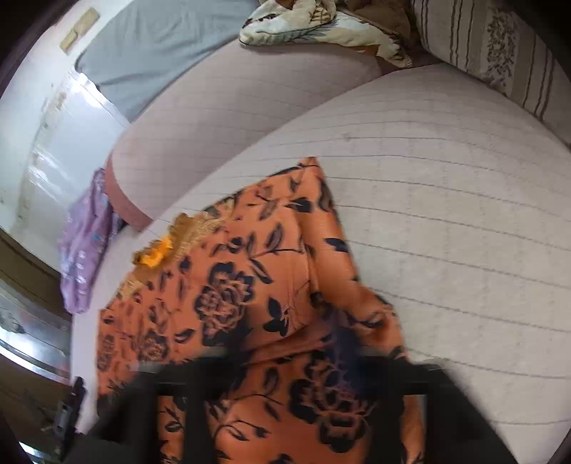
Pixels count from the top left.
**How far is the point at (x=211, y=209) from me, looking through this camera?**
approx. 27.8 centimetres

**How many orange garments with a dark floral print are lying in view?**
There is one orange garment with a dark floral print.

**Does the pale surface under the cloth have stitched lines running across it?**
Yes, the pale surface has stitched lines running across it.

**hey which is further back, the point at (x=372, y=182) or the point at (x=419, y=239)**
the point at (x=372, y=182)

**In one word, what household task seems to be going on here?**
Folding

